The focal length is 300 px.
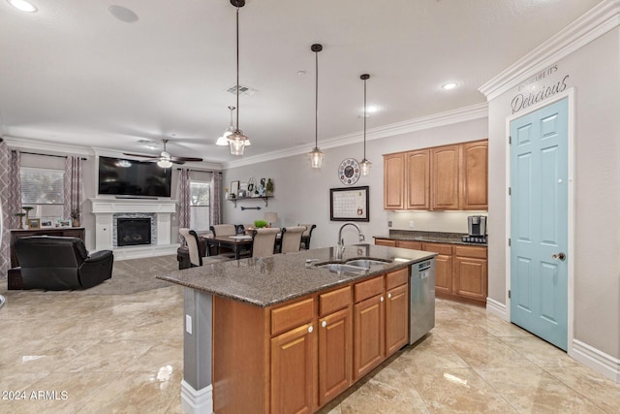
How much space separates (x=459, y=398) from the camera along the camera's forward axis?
215 cm

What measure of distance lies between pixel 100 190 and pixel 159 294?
4.36 metres

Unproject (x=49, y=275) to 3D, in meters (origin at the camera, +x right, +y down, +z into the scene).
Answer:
(-4.17, 1.10, 4.75)

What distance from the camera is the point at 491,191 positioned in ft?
12.6

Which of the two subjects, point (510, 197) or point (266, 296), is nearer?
point (266, 296)

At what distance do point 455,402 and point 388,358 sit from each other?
0.68 m

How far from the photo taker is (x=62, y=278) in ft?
15.6

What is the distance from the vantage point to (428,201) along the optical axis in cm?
475

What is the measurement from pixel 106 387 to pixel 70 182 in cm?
653

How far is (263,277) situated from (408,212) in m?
3.88

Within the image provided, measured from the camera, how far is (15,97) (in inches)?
160

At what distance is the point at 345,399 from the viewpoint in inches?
83.9

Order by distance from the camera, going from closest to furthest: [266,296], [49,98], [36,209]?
1. [266,296]
2. [49,98]
3. [36,209]

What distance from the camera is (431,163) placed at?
4715 mm

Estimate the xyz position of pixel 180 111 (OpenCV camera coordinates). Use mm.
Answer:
(-2028, -1504, 4648)

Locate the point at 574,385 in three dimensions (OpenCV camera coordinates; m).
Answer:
(2.05, 1.38, 2.29)

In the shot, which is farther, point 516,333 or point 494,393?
point 516,333

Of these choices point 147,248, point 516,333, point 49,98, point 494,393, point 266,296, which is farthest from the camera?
point 147,248

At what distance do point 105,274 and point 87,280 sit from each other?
0.39m

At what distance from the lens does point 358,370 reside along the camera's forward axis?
219cm

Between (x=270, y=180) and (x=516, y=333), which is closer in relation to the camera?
(x=516, y=333)

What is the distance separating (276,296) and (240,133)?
1454 millimetres

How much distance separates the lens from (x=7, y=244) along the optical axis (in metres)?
5.75
